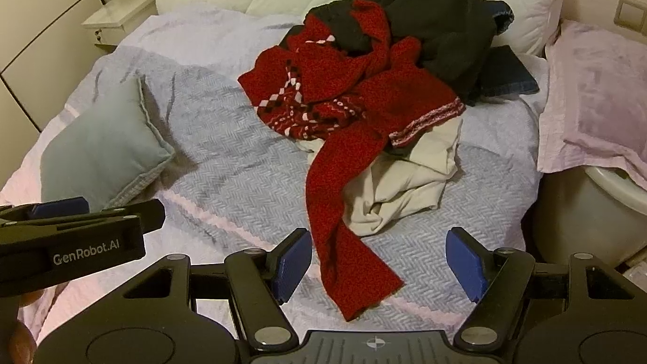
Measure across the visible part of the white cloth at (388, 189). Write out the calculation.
True span ≈ 20.0 cm
Opposite edges: (344, 210), (455, 158)
Span in pixels = √((455 - 344)² + (210 - 158)²) = 123 px
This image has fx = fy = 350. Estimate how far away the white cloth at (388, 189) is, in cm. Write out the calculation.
Distance = focal length × true span / span in pixels = 350 × 20.0 / 123 = 56.9 cm
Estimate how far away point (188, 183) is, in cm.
68.7
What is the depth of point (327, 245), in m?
0.543
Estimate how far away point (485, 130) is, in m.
0.654
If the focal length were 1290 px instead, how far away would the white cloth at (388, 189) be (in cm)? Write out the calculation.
Distance = focal length × true span / span in pixels = 1290 × 20.0 / 123 = 209.8 cm
